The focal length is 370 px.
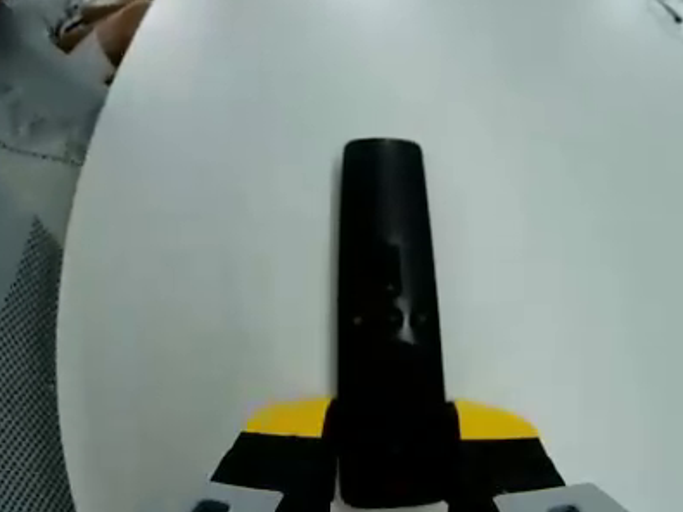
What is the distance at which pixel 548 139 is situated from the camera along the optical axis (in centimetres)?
16.8

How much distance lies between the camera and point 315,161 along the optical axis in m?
0.176

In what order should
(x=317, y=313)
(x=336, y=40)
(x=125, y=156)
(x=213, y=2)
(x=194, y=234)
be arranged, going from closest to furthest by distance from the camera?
1. (x=317, y=313)
2. (x=194, y=234)
3. (x=125, y=156)
4. (x=336, y=40)
5. (x=213, y=2)

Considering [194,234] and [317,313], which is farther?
[194,234]

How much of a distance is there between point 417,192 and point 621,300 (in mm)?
107

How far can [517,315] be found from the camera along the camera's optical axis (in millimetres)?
134

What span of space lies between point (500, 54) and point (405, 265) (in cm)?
17.7

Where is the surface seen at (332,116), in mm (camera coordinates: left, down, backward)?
(6, -75, -187)

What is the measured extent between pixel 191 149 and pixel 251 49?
0.095m

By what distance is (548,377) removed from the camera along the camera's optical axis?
122 mm

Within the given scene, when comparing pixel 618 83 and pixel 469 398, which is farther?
pixel 618 83

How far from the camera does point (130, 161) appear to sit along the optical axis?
0.630ft

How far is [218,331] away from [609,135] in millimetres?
234

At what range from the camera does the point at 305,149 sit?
0.179 meters

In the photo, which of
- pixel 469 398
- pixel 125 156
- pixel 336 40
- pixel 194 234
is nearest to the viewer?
pixel 469 398

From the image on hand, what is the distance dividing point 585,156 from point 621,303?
85 millimetres

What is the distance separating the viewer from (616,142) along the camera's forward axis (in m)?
0.163

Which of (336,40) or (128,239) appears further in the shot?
(336,40)

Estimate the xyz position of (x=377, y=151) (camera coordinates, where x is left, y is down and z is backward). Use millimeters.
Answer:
(-15, -43, -145)

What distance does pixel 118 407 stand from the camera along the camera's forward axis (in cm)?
13.5

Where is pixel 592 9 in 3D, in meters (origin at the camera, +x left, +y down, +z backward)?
(-0.236, -0.236, -0.229)

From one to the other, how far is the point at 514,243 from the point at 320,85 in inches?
5.53

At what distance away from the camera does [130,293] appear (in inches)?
6.17
